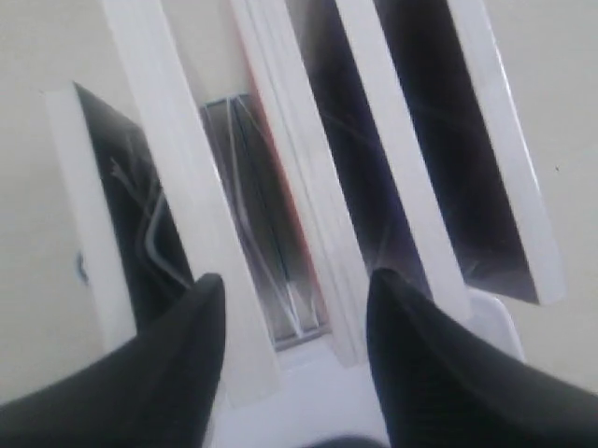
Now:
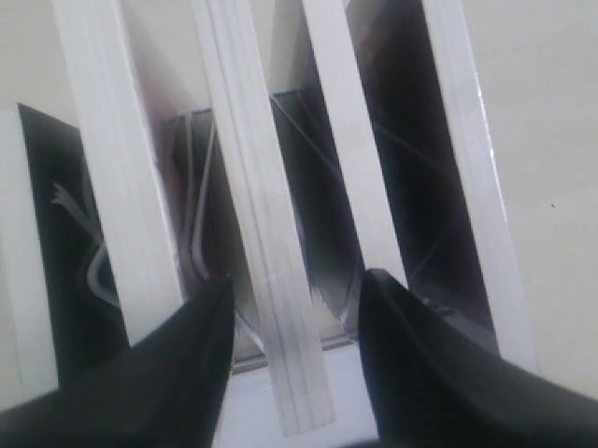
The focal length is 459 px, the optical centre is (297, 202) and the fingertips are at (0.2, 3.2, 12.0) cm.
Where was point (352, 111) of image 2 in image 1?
[388, 90]
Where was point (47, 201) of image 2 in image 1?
[107, 174]
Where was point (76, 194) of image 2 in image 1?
[124, 166]
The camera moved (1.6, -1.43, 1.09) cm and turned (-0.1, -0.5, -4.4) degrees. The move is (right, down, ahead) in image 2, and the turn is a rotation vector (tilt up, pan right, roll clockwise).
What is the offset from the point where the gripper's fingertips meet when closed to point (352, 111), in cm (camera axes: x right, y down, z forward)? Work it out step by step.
Match in image 1: (388, 90)
Lens distortion: small
With the camera's turn undone = (388, 90) rotated by (0.1, 0.5, 4.4) degrees = (401, 96)
Shift in x = 401 − 352 = 49 px
Pixels from centre = 401 − 297 = 104 px
Depth = (focal length × move right − pixels from centre × move ahead) / shift = (459 × 1.6 − 104 × 1.09) / 49 = (734.4 − 113.36) / 49 = 621.04 / 49 = 12.7 cm
Right of the camera = (x − centre x) × depth / focal length = (352 − 297) × 12.7 / 459 = 1.5 cm
Down from the camera = (y − centre y) × depth / focal length = (111 − 202) × 12.7 / 459 = -2.5 cm
From the fingertips = (right, down, depth) − fingertips = (1.5, -2.5, 12.7) − (0.2, 3.2, 12.0) = (1.3, -5.7, 0.7) cm
Is that point where the fingertips would close? no
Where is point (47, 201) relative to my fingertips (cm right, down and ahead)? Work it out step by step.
Match in image 1: (107, 174)
Lens distortion: small
With the camera's turn undone = (107, 174) rotated by (0.1, 0.5, 4.4) degrees = (114, 159)
Shift in x = 114 − 47 = 67 px
Pixels from centre = 114 − 297 = -183 px
Depth = (focal length × move right − pixels from centre × move ahead) / shift = (459 × 1.6 − (-183) × 1.09) / 67 = (734.4 − (-199.47)) / 67 = 933.87 / 67 = 13.9 cm
Right of the camera = (x − centre x) × depth / focal length = (47 − 297) × 13.9 / 459 = -7.6 cm
Down from the camera = (y − centre y) × depth / focal length = (201 − 202) × 13.9 / 459 = 0.0 cm
From the fingertips = (right, down, depth) − fingertips = (-7.6, 0.0, 13.9) − (0.2, 3.2, 12.0) = (-7.8, -3.2, 1.9) cm
Is that point where the fingertips would close? no
